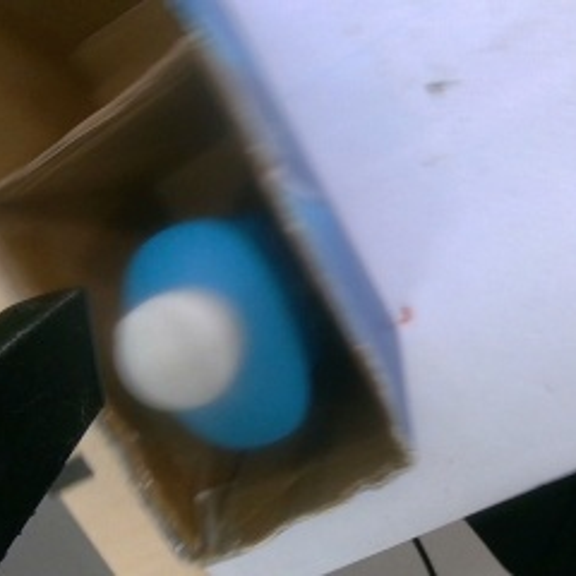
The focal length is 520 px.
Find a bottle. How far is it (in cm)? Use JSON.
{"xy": [212, 346], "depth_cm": 14.0}
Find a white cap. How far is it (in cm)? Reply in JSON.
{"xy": [181, 330], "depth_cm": 13.8}
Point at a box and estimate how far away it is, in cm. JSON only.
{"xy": [99, 128], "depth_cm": 16.2}
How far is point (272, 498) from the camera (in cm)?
20.8
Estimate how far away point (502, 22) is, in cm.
28.8
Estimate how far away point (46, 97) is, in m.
0.26
